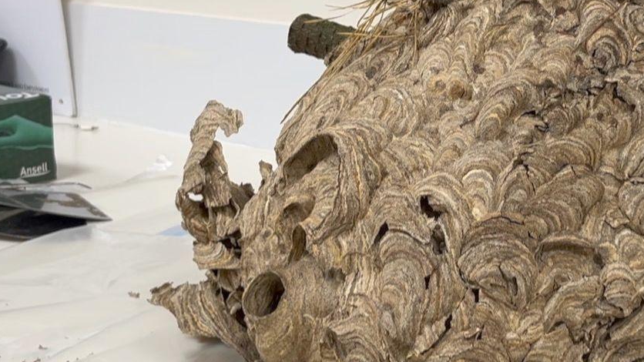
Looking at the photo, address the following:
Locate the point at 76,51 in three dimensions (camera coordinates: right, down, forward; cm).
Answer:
(-43, -23, 203)

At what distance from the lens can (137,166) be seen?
174 centimetres

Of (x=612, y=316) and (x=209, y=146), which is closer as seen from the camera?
(x=612, y=316)

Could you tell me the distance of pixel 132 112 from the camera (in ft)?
6.45

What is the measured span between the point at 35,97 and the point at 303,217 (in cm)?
87

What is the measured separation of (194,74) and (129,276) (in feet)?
2.16

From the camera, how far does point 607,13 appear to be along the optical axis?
0.84 meters

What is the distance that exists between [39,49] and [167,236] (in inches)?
32.8

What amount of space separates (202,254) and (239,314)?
56 millimetres

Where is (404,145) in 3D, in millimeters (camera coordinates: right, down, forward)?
(62, -26, 835)

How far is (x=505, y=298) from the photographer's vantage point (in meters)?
0.74

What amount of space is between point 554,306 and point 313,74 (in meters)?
0.96

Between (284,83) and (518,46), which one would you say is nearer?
(518,46)

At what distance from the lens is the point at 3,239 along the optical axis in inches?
54.1

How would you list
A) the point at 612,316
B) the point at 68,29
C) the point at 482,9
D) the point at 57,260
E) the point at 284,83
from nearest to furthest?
the point at 612,316 < the point at 482,9 < the point at 57,260 < the point at 284,83 < the point at 68,29

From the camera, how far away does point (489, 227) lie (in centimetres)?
75

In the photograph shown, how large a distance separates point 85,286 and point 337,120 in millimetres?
413

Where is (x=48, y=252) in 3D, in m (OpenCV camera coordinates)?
(-0.30, 0.08, 1.32)

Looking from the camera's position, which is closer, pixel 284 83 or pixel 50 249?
pixel 50 249

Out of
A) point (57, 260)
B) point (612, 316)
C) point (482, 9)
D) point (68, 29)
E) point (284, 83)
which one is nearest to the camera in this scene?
point (612, 316)

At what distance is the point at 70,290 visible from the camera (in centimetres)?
119

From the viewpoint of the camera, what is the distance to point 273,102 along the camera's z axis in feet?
5.58

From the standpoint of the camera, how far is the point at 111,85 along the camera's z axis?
198 cm
